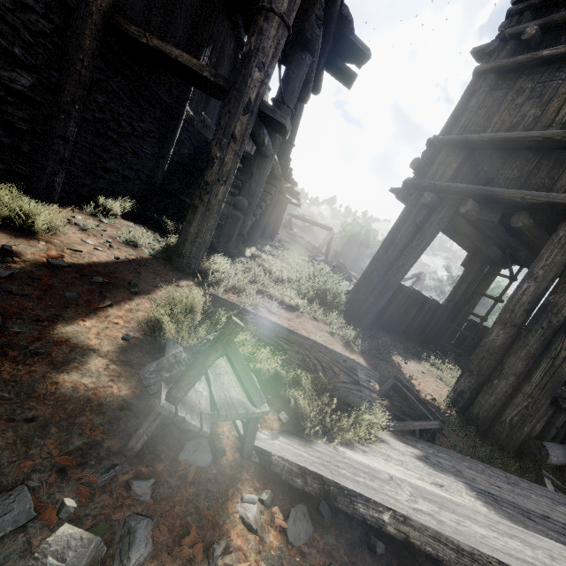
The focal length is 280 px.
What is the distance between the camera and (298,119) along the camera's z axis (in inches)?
306

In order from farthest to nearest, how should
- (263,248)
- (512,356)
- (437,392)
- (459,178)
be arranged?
(263,248), (459,178), (437,392), (512,356)

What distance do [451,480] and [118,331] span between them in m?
2.39

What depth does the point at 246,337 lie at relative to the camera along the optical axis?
8.30ft

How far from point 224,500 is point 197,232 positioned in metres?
3.14

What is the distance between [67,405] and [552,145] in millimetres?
5836

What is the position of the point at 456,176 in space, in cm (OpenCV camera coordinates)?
(306, -188, 498)

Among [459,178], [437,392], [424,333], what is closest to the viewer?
[437,392]

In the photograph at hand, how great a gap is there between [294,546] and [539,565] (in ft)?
3.09

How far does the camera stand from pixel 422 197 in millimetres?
5250

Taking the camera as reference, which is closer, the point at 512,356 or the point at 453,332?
the point at 512,356

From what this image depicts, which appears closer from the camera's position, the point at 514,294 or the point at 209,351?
the point at 209,351

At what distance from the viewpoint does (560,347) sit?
3119mm

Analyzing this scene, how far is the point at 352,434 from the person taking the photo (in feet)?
6.88

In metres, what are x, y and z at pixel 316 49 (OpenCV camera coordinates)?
(0.64, -4.49, 5.44)

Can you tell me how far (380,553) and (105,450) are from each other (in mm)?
1362

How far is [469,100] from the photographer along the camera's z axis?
5.21m

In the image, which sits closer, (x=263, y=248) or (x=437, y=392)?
(x=437, y=392)

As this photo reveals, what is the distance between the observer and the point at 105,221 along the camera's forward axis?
4.36 m

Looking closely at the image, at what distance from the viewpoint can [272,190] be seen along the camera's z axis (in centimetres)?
725

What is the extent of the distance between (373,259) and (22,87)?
5.63m

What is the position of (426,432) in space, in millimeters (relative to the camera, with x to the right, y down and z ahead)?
(1341, 1390, 2641)

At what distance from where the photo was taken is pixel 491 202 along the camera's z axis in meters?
4.29
